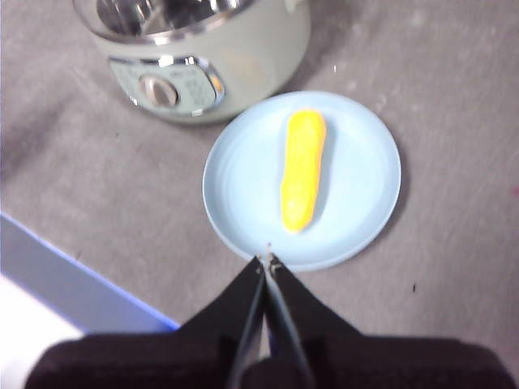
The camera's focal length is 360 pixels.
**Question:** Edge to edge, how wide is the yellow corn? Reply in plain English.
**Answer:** Around 3.6 cm across.

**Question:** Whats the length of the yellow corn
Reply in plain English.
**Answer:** It measures roughly 13.1 cm.

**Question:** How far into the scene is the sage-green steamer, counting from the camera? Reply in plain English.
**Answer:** The camera is 35.6 cm from the sage-green steamer.

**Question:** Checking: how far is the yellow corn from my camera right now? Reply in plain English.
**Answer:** About 35.8 cm.

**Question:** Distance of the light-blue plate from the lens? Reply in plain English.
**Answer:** I'd estimate 37.8 cm.

